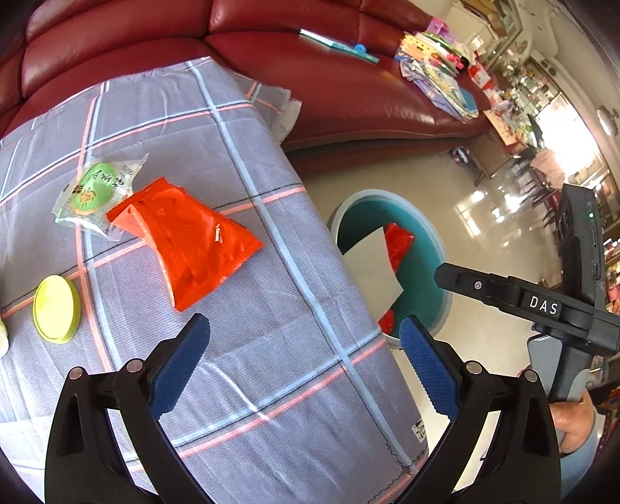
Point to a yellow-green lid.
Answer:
[56, 308]

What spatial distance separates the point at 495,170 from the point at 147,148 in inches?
79.70

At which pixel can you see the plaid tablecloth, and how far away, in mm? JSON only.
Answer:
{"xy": [271, 368], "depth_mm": 160}

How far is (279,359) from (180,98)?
12.83 inches

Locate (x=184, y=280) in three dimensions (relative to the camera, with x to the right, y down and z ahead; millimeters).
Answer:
(-78, 19, 144)

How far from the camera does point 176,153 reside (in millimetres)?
202

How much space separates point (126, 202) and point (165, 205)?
0.032 metres

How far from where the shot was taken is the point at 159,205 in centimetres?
15.2

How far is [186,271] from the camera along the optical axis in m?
0.145

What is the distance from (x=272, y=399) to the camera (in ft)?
0.492

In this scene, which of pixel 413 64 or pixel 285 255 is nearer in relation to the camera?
pixel 285 255

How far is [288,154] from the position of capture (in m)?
0.531

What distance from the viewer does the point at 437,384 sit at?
0.222ft

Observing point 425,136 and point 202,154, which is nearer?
point 202,154

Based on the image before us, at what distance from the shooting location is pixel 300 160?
0.591 meters

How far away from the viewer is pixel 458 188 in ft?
4.406

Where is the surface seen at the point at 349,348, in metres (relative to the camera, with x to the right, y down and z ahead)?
(0.039, 0.080, 0.184)

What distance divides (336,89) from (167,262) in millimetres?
579

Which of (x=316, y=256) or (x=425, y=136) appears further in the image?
(x=425, y=136)

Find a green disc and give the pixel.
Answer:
(97,190)

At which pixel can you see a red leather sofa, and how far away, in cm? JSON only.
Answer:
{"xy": [310, 89], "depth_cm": 46.1}

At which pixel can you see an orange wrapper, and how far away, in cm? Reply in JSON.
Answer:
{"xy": [186, 240], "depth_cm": 15.0}
